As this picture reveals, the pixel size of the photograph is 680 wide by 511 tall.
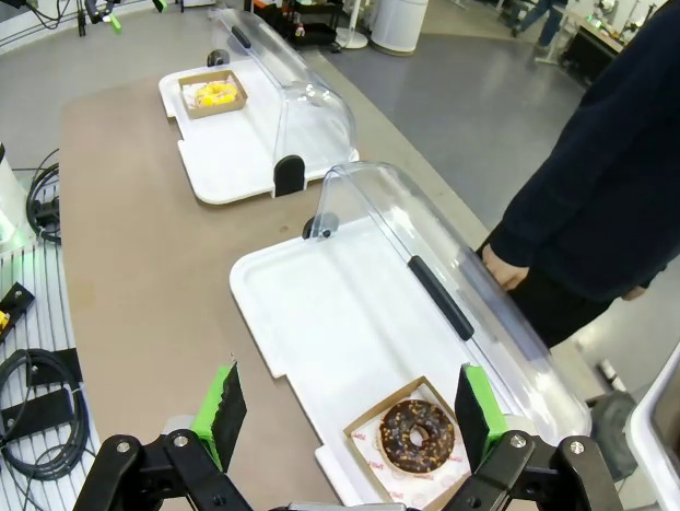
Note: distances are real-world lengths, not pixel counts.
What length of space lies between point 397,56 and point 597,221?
3.088 m

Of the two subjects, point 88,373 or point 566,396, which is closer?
point 566,396

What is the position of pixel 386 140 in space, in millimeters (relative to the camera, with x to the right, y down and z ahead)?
(274, -680, 2268)

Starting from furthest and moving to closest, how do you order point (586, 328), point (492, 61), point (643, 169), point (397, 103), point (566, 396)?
point (492, 61), point (397, 103), point (586, 328), point (643, 169), point (566, 396)

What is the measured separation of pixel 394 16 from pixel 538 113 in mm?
1482

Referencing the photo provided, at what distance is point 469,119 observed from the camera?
266.5 centimetres

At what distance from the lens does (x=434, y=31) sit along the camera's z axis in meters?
3.742

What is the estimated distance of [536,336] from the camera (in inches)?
14.60

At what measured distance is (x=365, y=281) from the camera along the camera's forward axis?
57.9cm

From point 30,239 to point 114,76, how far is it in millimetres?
2160

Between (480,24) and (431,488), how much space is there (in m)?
5.394

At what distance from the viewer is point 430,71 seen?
9.960 ft

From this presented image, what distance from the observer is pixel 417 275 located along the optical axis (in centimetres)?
36.4

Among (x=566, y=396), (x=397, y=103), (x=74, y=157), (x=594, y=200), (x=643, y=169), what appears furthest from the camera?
(x=397, y=103)

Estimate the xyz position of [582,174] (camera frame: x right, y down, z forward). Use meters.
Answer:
(0.324, -0.110, 0.454)

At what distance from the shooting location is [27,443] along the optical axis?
453 millimetres

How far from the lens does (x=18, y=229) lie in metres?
0.668

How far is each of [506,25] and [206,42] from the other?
13.966 feet

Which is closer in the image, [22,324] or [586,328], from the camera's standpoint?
[22,324]

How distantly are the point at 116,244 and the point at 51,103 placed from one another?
7.679ft

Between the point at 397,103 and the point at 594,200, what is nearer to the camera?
the point at 594,200

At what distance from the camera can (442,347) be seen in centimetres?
53.5

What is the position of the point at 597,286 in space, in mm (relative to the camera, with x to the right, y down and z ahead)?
(435, 50, 570)
